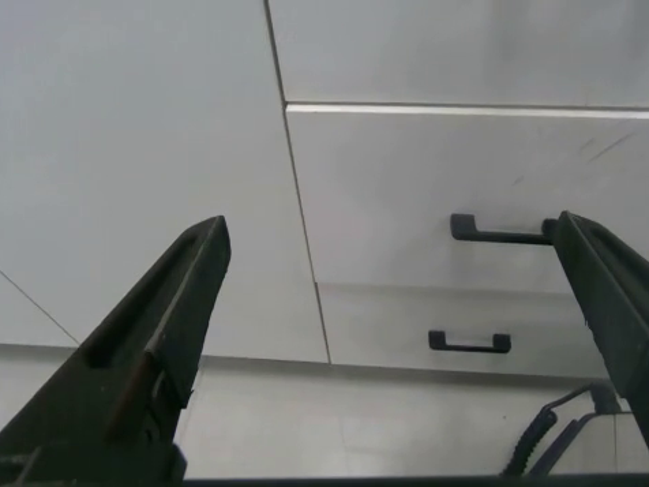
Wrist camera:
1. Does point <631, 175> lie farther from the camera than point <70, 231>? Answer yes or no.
no
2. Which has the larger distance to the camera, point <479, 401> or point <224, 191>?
The more distant is point <479, 401>.
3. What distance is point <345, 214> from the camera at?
Estimated at 0.400 metres.
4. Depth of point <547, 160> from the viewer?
About 0.329 metres from the camera.
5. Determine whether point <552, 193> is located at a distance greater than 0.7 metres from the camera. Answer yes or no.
no
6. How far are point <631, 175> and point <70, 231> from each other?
It comes to 0.515 metres.
